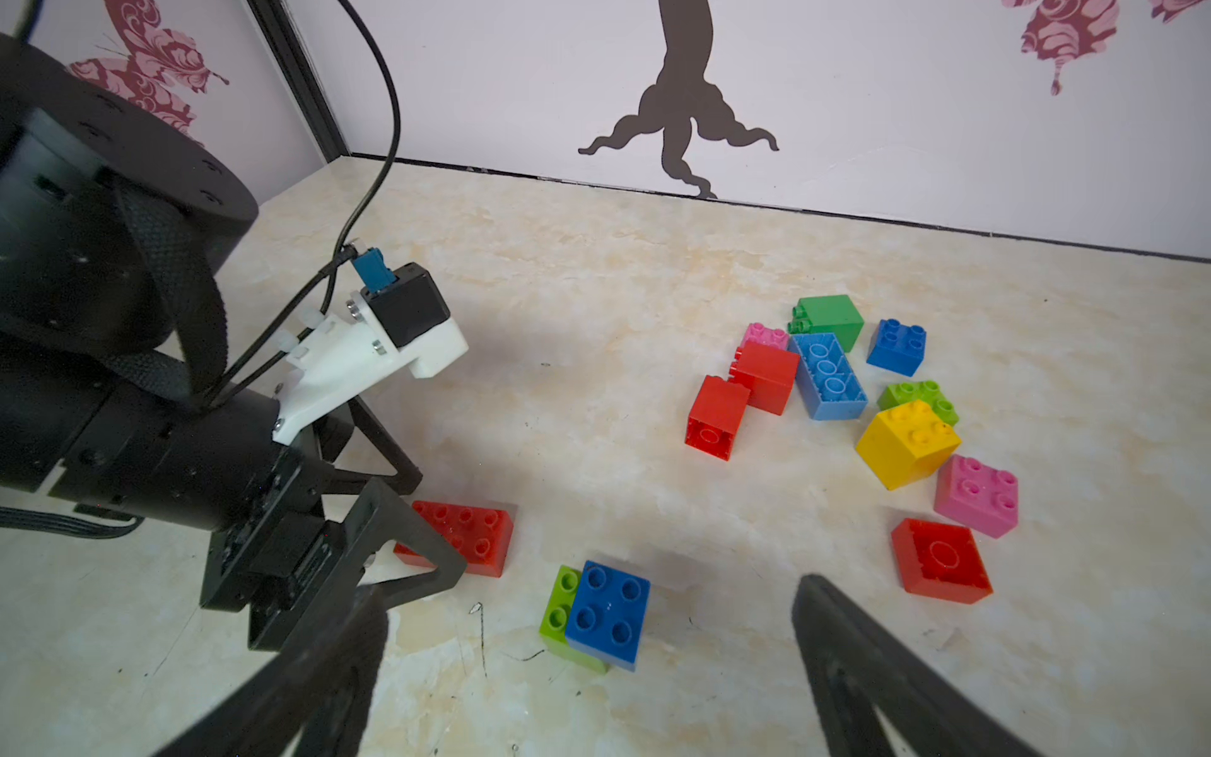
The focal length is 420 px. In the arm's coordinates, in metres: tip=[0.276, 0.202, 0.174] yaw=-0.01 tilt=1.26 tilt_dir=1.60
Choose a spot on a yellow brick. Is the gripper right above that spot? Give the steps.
Yellow brick: at (906, 445)
Where the gripper would land: (625, 728)
Gap right in the image ≈ 0.174 m
Gap up in the image ≈ 0.118 m
Image right, in the arm's axes = (cos(yaw), sin(yaw)) = (cos(-0.01), sin(-0.01)) = (1.000, -0.010)
Image up, in the arm's axes = (-sin(yaw), cos(yaw)) = (0.010, 1.000)
Move = gap right * image right + gap up * image up = 0.174 * (1.000, -0.010) + 0.118 * (0.010, 1.000) = (0.175, 0.116) m
Target = tip + move = (0.276, 0.202) + (0.175, 0.116) = (0.451, 0.318) m
Distance to move = sqrt(0.175^2 + 0.116^2) = 0.210 m
Lined up (within 0.02 m)? 0.210 >= 0.02, so no
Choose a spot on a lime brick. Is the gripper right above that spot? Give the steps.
Lime brick: at (914, 390)
Where the gripper would land: (625, 728)
Gap right in the image ≈ 0.210 m
Gap up in the image ≈ 0.167 m
Image right, in the arm's axes = (cos(yaw), sin(yaw)) = (cos(-0.01), sin(-0.01)) = (1.000, -0.010)
Image up, in the arm's axes = (-sin(yaw), cos(yaw)) = (0.010, 1.000)
Move = gap right * image right + gap up * image up = 0.210 * (1.000, -0.010) + 0.167 * (0.010, 1.000) = (0.212, 0.165) m
Target = tip + move = (0.276, 0.202) + (0.212, 0.165) = (0.488, 0.367) m
Distance to move = sqrt(0.212^2 + 0.165^2) = 0.269 m
Lined up (within 0.02 m)? 0.269 >= 0.02, so no
